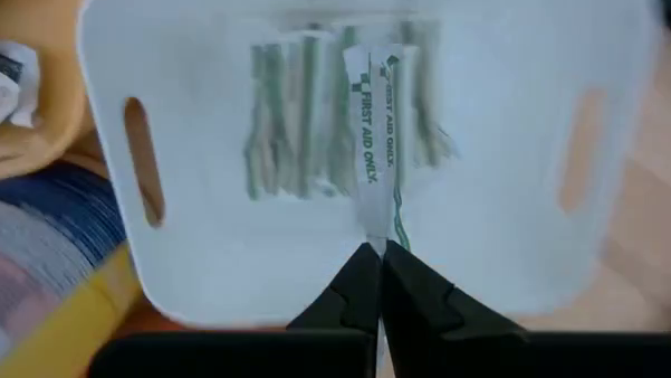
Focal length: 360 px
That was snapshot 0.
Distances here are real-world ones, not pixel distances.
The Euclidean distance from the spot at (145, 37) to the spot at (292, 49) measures 7 cm.
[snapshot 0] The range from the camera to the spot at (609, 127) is 21 cm.
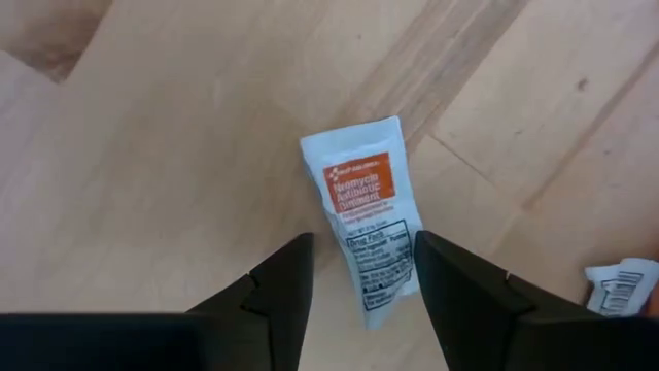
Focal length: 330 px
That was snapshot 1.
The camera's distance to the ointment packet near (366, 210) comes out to 11 cm.
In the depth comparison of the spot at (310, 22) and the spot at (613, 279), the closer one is the spot at (310, 22).
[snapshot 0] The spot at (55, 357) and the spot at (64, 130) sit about 10 cm from each other.
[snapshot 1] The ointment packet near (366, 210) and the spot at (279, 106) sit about 4 cm from each other.
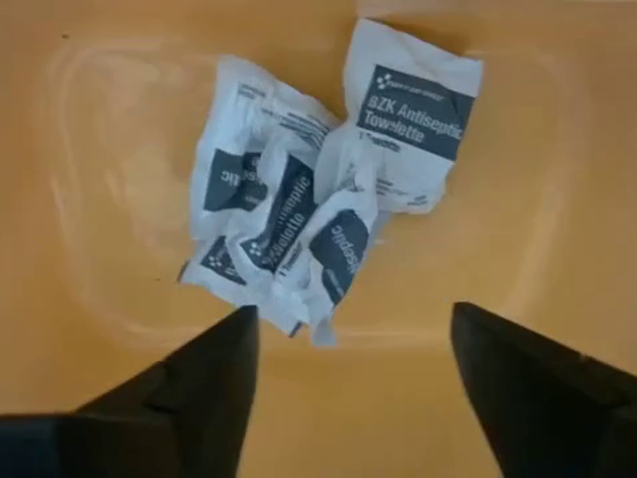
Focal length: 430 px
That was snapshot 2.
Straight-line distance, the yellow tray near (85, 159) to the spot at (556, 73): 15 cm.
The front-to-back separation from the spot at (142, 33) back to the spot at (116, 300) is 4 cm.
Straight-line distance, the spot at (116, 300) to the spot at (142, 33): 9 cm.
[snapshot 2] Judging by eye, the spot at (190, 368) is 7 cm from the camera.
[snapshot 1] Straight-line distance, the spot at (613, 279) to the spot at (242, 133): 14 cm.
